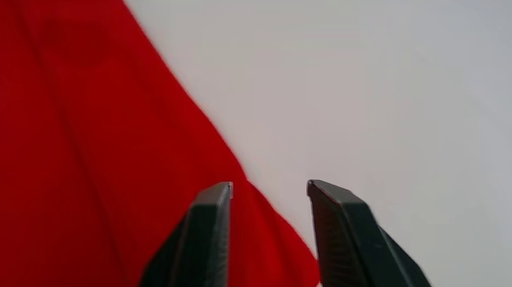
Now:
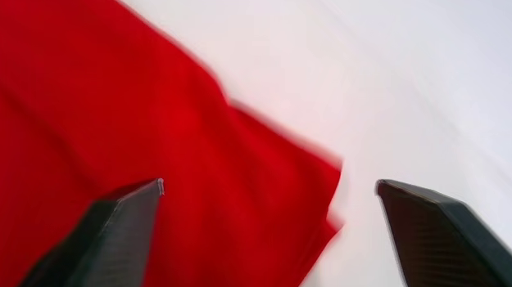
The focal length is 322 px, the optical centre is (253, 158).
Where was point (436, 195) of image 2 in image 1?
on the gripper
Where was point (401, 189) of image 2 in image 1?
on the gripper
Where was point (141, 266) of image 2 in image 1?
on the gripper
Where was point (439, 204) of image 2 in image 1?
on the gripper
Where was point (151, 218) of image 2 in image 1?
on the gripper
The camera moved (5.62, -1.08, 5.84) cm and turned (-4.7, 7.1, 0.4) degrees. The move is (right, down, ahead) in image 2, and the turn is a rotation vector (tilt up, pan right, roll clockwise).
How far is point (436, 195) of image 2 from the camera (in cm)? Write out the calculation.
Same point in image 1: it moves with the camera, so can't triangulate
Depth by eye ≈ 7.6 cm
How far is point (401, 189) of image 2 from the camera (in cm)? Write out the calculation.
Same point in image 1: it moves with the camera, so can't triangulate
Depth by eye ≈ 8.7 cm
